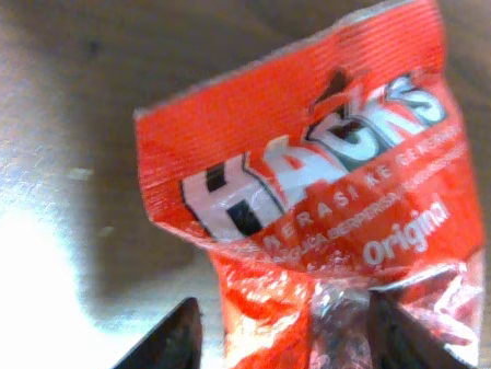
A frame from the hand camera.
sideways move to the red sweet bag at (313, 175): right: 0.9 centimetres
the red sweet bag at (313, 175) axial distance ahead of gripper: 0.7 centimetres
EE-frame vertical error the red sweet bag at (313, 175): up: 4.0 centimetres
